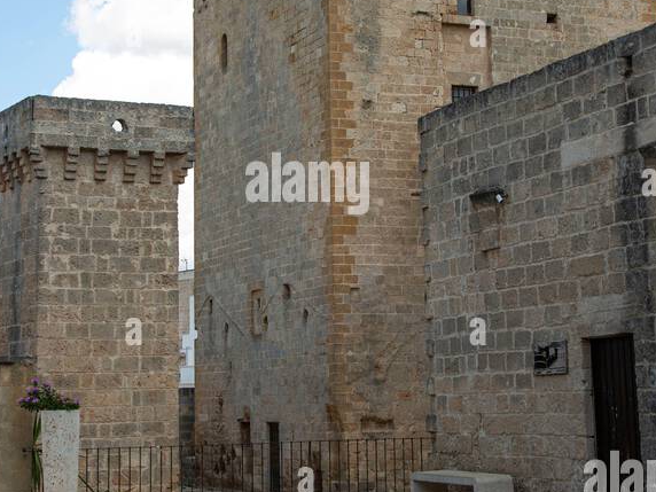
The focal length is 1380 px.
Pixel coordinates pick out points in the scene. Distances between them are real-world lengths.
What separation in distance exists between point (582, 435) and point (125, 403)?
215 inches

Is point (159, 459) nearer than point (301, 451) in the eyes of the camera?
Yes

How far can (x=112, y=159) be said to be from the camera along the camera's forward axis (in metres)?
16.4

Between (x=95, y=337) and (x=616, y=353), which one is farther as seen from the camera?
(x=95, y=337)

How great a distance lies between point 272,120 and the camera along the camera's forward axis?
24084 mm

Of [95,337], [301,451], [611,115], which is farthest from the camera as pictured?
[301,451]

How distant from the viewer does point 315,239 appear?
73.1ft

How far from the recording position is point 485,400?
50.2ft

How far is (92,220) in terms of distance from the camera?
16209mm

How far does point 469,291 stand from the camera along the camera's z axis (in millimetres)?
15639

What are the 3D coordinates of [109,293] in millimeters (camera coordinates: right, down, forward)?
(-2570, 552, 16201)

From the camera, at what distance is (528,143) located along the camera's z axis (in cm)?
1465

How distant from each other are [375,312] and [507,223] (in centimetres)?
719

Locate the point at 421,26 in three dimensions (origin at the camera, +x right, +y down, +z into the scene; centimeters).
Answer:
(154, -362, 2283)

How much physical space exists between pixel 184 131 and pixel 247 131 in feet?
27.9

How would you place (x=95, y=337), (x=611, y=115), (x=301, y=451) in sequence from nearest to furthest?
(x=611, y=115) < (x=95, y=337) < (x=301, y=451)

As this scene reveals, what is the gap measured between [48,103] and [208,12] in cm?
1154

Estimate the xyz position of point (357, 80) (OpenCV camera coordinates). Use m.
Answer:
(0.47, -2.66, 22.21)

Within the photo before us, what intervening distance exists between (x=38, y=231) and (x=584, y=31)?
11.9 meters

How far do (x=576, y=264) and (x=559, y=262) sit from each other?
0.31 meters

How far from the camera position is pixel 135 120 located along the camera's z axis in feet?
53.8

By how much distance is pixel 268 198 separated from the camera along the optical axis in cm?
2408

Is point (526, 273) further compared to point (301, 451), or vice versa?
point (301, 451)
